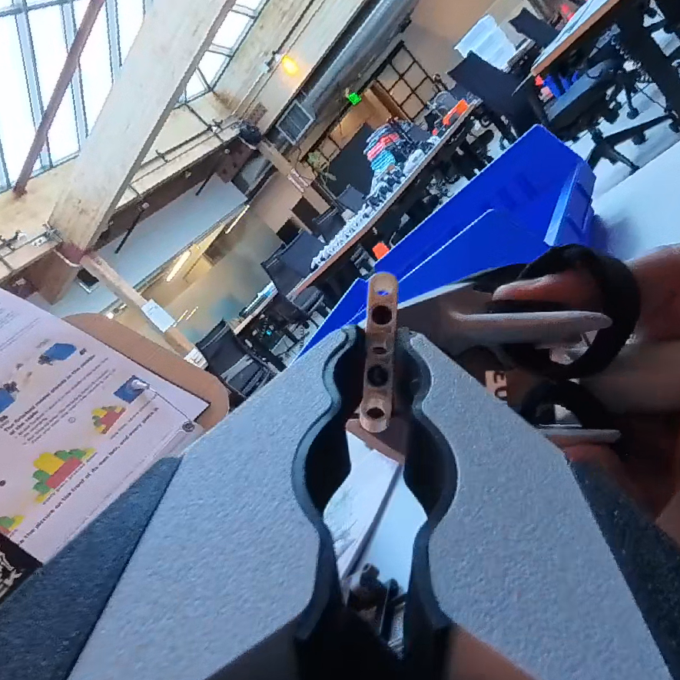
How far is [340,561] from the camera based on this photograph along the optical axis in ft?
1.408

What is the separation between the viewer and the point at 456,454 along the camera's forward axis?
9.5 centimetres

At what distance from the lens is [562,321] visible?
0.570ft

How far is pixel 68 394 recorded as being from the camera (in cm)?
68.0

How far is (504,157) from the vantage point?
2.064 ft

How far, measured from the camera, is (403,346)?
0.415 ft
